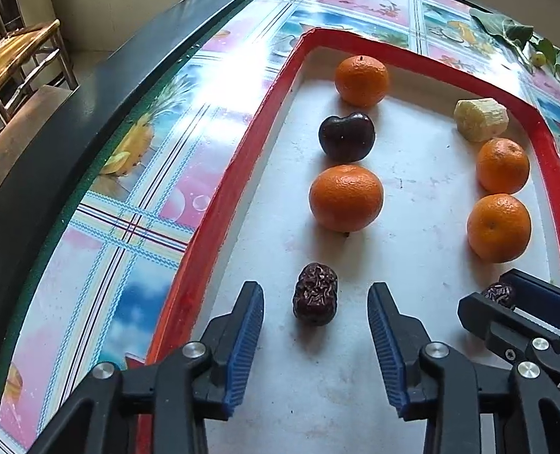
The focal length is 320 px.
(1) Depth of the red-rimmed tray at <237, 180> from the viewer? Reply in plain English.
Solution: The distance from the camera to the red-rimmed tray at <237, 180> is 14.0 cm.
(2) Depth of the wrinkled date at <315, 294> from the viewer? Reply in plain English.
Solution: The distance from the camera to the wrinkled date at <315, 294> is 12.1 cm.
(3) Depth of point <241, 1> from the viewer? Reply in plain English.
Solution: The distance from the camera to point <241, 1> is 27.4 cm.
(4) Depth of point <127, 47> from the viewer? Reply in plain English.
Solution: The distance from the camera to point <127, 47> is 21.8 cm.
